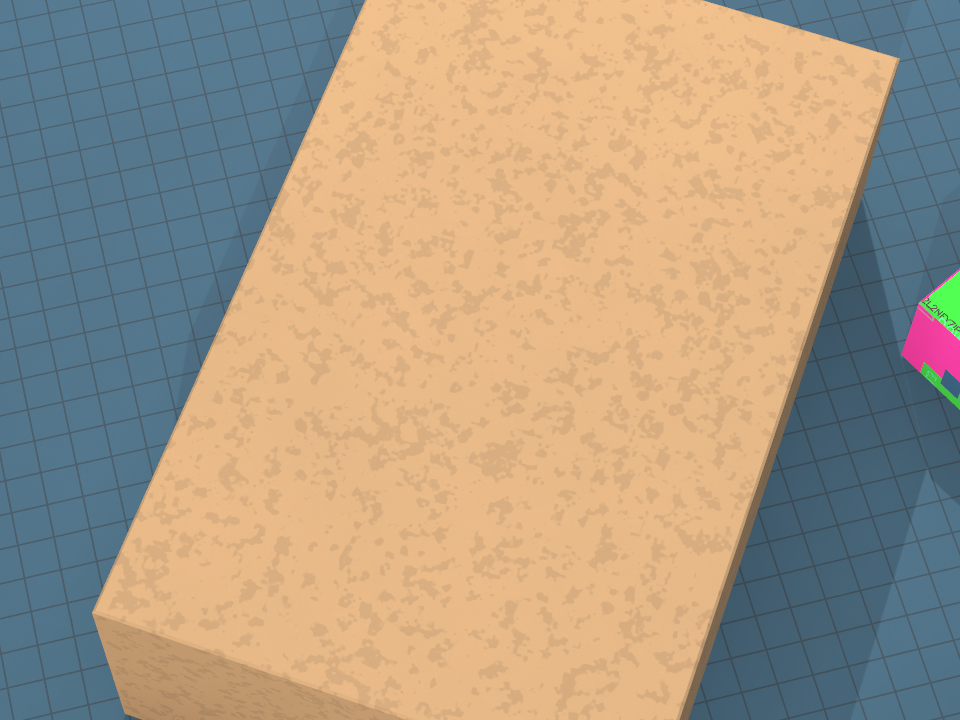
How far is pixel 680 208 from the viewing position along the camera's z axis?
30.68 inches

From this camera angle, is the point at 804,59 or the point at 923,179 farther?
the point at 923,179

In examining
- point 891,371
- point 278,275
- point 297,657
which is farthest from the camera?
point 891,371

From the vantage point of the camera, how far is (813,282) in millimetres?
769

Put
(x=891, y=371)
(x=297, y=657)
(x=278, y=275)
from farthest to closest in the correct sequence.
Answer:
1. (x=891, y=371)
2. (x=278, y=275)
3. (x=297, y=657)

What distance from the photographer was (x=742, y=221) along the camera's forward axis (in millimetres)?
778

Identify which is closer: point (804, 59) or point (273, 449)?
point (273, 449)

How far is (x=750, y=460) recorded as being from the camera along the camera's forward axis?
74.3 centimetres

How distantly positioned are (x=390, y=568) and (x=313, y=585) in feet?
0.07

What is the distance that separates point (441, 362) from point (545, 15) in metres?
0.12

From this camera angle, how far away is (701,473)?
2.432 ft

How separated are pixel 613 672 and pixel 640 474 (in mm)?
59

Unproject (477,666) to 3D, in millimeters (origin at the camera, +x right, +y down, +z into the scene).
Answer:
(-1, 82, 715)

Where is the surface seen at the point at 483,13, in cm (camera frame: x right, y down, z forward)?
(0.1, -10.5, 80.9)

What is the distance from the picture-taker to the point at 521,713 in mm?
710

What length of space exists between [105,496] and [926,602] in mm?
254

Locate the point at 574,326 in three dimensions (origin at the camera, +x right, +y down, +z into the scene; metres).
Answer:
(0.027, -0.010, 0.762)

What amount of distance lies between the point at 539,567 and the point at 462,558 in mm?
21

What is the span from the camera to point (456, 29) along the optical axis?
31.74 inches

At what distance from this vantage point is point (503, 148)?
2.584 feet

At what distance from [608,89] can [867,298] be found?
0.406ft

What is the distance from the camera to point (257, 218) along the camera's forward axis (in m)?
0.87
